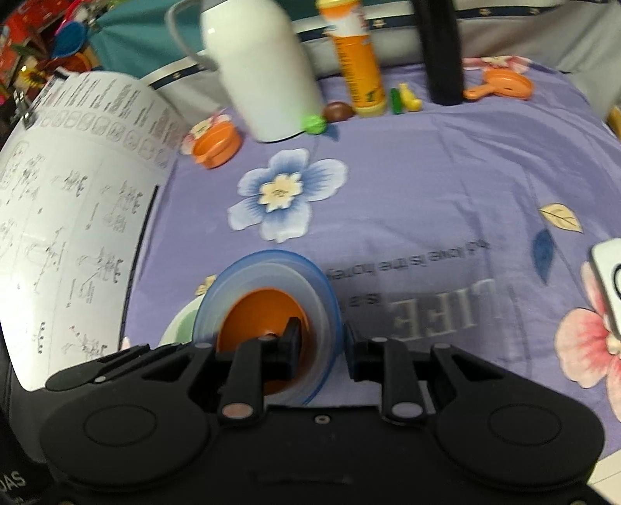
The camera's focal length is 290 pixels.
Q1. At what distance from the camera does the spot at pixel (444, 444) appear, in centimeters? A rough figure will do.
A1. ~4 centimeters

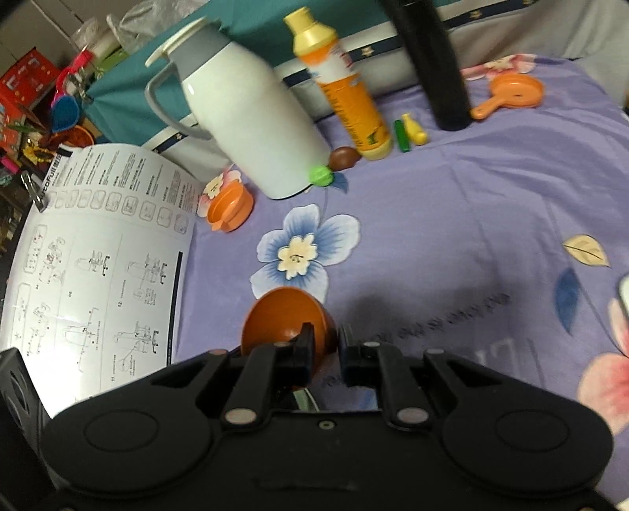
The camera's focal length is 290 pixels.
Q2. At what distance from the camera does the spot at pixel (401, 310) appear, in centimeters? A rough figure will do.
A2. ~28 centimeters

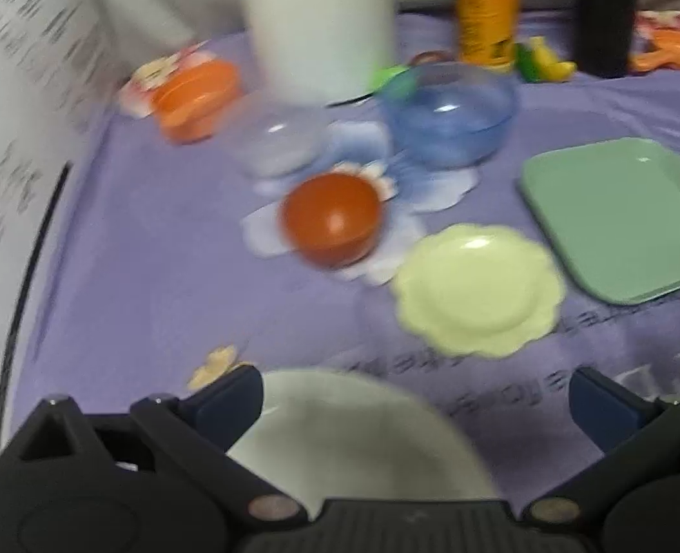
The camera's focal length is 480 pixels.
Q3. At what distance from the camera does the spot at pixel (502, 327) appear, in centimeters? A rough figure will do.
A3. ~25 centimeters

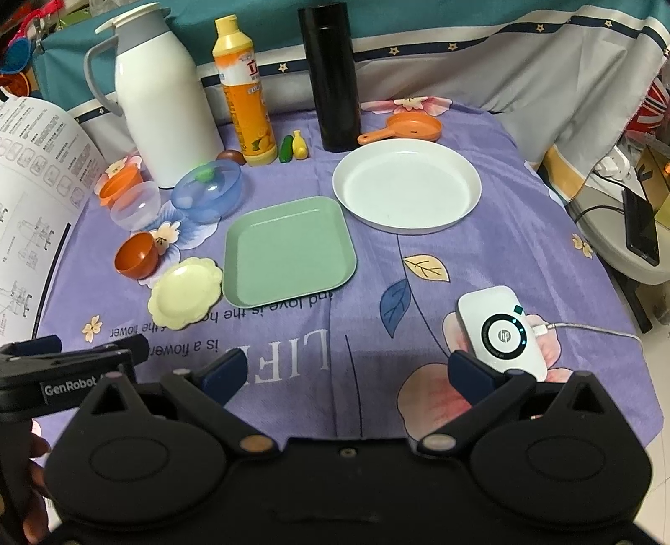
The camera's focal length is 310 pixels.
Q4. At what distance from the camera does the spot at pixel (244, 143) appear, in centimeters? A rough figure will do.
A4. ~42 centimeters

